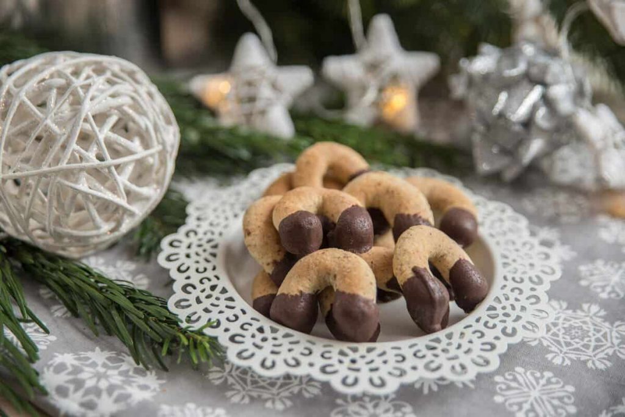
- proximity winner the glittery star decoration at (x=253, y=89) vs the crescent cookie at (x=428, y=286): crescent cookie
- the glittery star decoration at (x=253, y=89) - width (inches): 3.0
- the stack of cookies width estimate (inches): 4.3
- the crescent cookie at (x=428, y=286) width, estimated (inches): 1.9
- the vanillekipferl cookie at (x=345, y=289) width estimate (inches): 1.8
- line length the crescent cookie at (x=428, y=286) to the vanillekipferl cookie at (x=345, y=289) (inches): 1.5
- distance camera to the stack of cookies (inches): 17.7
